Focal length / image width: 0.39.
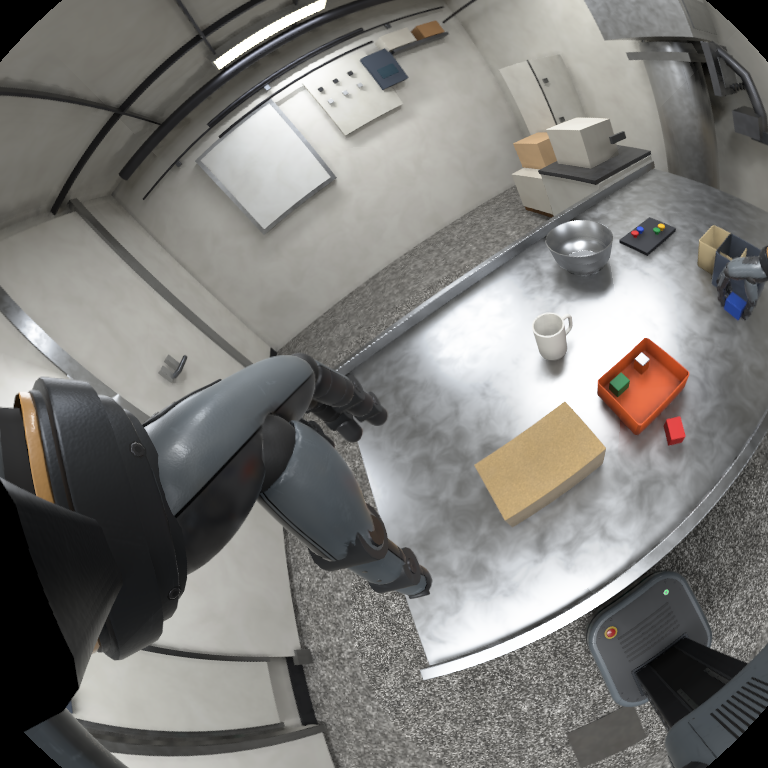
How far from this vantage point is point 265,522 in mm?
1809

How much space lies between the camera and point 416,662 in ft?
3.325

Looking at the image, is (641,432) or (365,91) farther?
(365,91)

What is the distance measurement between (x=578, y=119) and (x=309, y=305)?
3.427 meters

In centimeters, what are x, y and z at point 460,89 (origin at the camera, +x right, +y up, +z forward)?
(89.0, 342.7, 223.7)

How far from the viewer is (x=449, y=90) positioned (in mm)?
2237

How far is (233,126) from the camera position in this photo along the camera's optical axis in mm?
1954

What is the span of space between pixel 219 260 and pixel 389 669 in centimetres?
390.2

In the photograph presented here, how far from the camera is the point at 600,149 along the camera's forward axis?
118.3cm

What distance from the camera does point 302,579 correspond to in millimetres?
1639

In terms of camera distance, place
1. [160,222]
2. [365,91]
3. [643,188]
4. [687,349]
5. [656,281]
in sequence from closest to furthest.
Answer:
[687,349]
[656,281]
[643,188]
[365,91]
[160,222]

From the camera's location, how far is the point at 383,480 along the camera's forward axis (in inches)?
29.16

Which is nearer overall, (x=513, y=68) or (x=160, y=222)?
(x=513, y=68)

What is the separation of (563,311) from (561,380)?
0.231m

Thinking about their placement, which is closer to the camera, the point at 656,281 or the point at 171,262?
the point at 656,281

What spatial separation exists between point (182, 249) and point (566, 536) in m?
3.886

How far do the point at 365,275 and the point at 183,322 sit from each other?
2.184 metres

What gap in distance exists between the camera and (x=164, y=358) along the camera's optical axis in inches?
70.88

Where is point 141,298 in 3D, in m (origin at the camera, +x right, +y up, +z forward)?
(-1.954, 0.689, 1.815)

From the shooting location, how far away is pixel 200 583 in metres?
1.090

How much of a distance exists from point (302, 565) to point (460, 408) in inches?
65.69

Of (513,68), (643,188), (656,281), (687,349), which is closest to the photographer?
(687,349)

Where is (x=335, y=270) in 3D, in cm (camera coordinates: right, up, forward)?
(-58.0, 135.7, 340.7)
